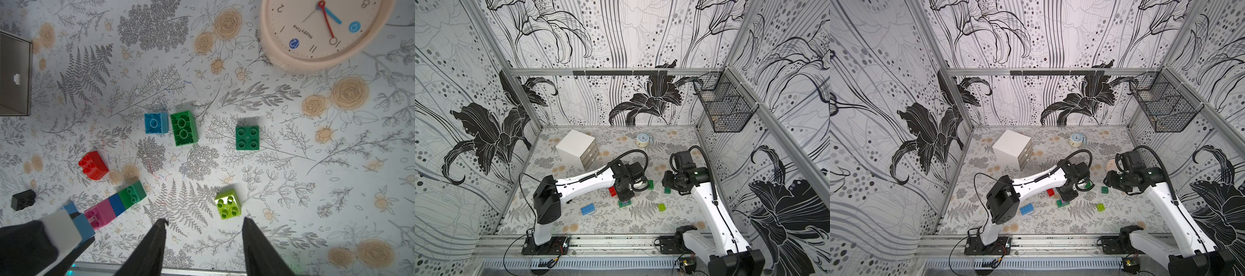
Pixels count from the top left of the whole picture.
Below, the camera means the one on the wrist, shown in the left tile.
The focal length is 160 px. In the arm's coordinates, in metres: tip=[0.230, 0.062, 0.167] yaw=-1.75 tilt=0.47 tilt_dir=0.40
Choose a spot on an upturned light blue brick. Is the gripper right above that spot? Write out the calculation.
Upturned light blue brick: at (156, 122)
Spot straight below the gripper: (231, 165)
Offset right in the picture ≈ -0.120 m
Offset up in the picture ≈ 0.061 m
Picture right, in the arm's axes = (cos(yaw), sin(yaw)) = (cos(-1.75), sin(-1.75)) = (-0.178, -0.984)
Picture up, in the arm's axes = (-sin(yaw), cos(yaw)) = (0.984, -0.178)
Move = offset right × picture right + offset up × picture up = -0.120 × (-0.178, -0.984) + 0.061 × (0.984, -0.178) = (0.081, 0.107) m
Goal = tip + move = (0.230, 0.062) + (0.081, 0.107) = (0.311, 0.169) m
Distance to move = √(0.081² + 0.107²) = 0.134 m
Lined up (within 0.02 m)? 0.134 ≥ 0.02, so no
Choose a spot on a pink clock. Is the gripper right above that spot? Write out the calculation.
Pink clock: at (320, 31)
Spot straight below the gripper: (231, 165)
Offset right in the picture ≈ 0.099 m
Offset up in the picture ≈ 0.157 m
Picture right, in the arm's axes = (cos(yaw), sin(yaw)) = (cos(-1.75), sin(-1.75)) = (-0.178, -0.984)
Picture up, in the arm's axes = (-sin(yaw), cos(yaw)) = (0.984, -0.178)
Move = offset right × picture right + offset up × picture up = 0.099 × (-0.178, -0.984) + 0.157 × (0.984, -0.178) = (0.137, -0.125) m
Goal = tip + move = (0.230, 0.062) + (0.137, -0.125) = (0.367, -0.063) m
Distance to move = √(0.137² + (-0.125)²) = 0.185 m
Lined up (within 0.02 m)? 0.185 ≥ 0.02, so no
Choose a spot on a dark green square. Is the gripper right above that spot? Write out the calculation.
Dark green square: at (247, 138)
Spot straight below the gripper: (231, 165)
Offset right in the picture ≈ 0.024 m
Offset up in the picture ≈ 0.042 m
Picture right, in the arm's axes = (cos(yaw), sin(yaw)) = (cos(-1.75), sin(-1.75)) = (-0.178, -0.984)
Picture up, in the arm's axes = (-sin(yaw), cos(yaw)) = (0.984, -0.178)
Move = offset right × picture right + offset up × picture up = 0.024 × (-0.178, -0.984) + 0.042 × (0.984, -0.178) = (0.037, -0.031) m
Goal = tip + move = (0.230, 0.062) + (0.037, -0.031) = (0.267, 0.031) m
Distance to move = √(0.037² + (-0.031)²) = 0.048 m
Lined up (within 0.02 m)? 0.048 ≥ 0.02, so no
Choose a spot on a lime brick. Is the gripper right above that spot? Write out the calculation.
Lime brick: at (228, 204)
Spot straight below the gripper: (231, 165)
Offset right in the picture ≈ -0.001 m
Offset up in the picture ≈ -0.050 m
Picture right, in the arm's axes = (cos(yaw), sin(yaw)) = (cos(-1.75), sin(-1.75)) = (-0.178, -0.984)
Picture up, in the arm's axes = (-sin(yaw), cos(yaw)) = (0.984, -0.178)
Move = offset right × picture right + offset up × picture up = -0.001 × (-0.178, -0.984) + (-0.050) × (0.984, -0.178) = (-0.049, 0.010) m
Goal = tip + move = (0.230, 0.062) + (-0.049, 0.010) = (0.181, 0.072) m
Distance to move = √((-0.049)² + 0.010²) = 0.050 m
Lined up (within 0.02 m)? 0.050 ≥ 0.02, so no
